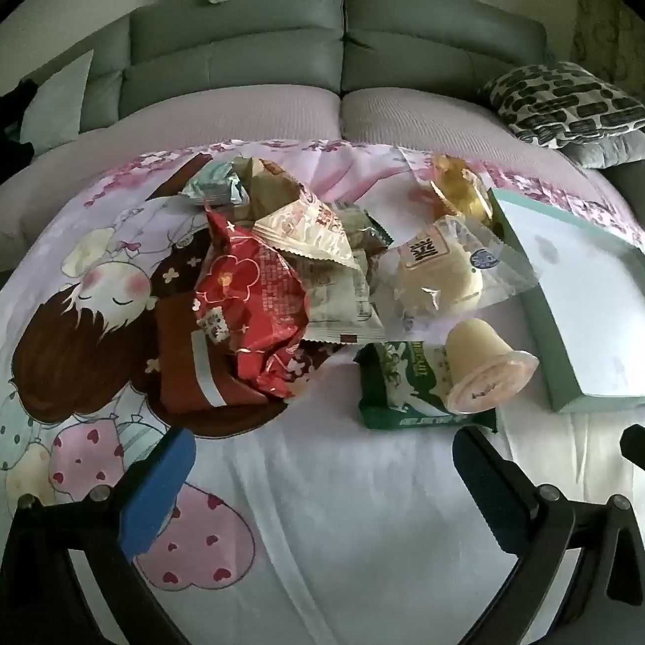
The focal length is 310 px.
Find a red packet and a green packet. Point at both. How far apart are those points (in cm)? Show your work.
Red packet: pixel (250, 305), depth ≈ 12.5 cm
Green packet: pixel (404, 379), depth ≈ 14.5 cm
Difference across the image ≈ 7.8 cm
Depth difference = 14.5 − 12.5 = 2.0 cm
Distance = √(difference across the image² + depth difference²) = √(7.8² + 2.0²) = 8.1 cm
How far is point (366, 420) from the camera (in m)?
0.152
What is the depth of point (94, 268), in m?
0.207
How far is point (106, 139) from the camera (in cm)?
47.9
